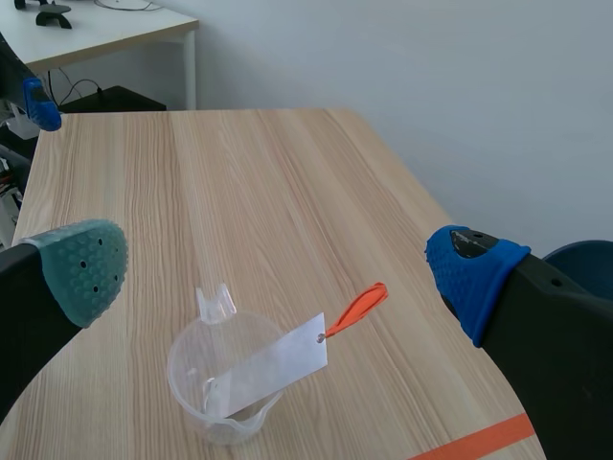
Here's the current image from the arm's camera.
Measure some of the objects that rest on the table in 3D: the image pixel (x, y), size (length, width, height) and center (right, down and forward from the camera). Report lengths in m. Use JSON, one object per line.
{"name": "clear plastic measuring cup", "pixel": [223, 337], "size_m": [0.109, 0.086, 0.086], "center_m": [-0.065, 0.124, 0.321]}

